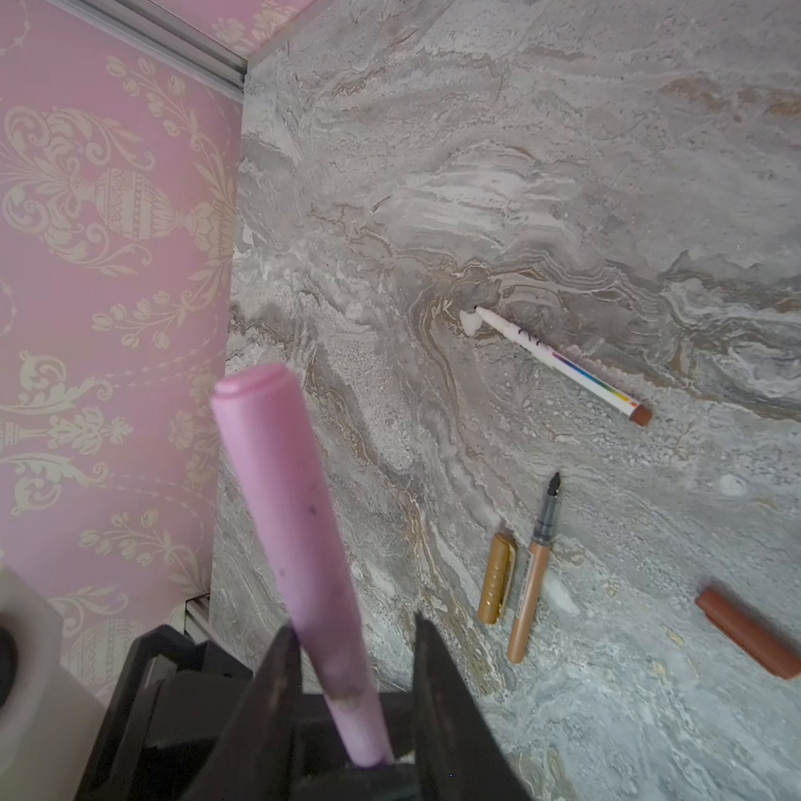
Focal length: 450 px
Which way in the image should the pink pen at (253,446) be dragged so it ends up nearer the short brown pen cap at (725,615), left or right?
Answer: right
With x counting up from the image's left edge, would assigning the tan pen at (543,535)'s x to the short brown pen cap at (725,615) by mistake give an x that is too small or too large?
Answer: too small
Which side of the pink pen at (253,446), left or right in the camera view, faces away from the tan pen at (543,535)?
Answer: left
Is it false that the tan pen at (543,535) is closer to the camera than the pink pen at (253,446)?
Answer: yes
A laser rangefinder at the camera fires one pulse that strikes both the pink pen at (253,446) and the short brown pen cap at (725,615). Does the reflection off the pink pen at (253,446) come back later?
Answer: no
